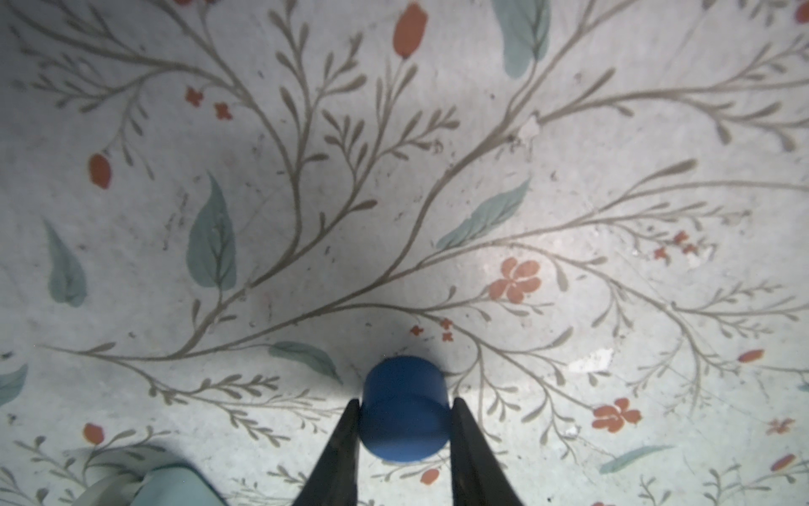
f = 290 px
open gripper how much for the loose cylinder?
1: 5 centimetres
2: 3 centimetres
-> 2
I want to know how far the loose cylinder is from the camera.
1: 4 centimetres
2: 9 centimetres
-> 2
